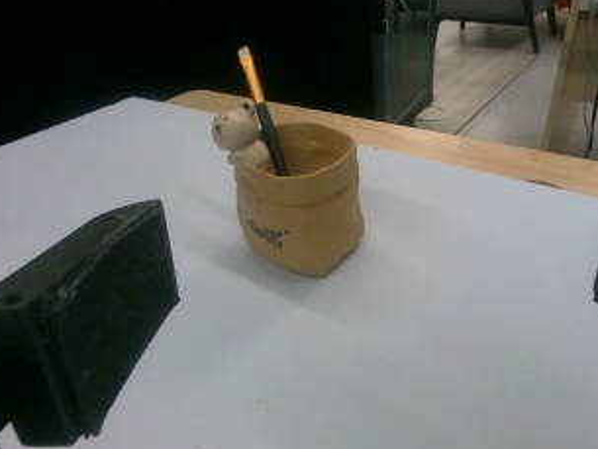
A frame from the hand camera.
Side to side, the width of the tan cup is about 8 centimeters.
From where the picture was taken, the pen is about 26 centimeters away.
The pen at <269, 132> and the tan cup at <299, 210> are 5 centimeters apart.
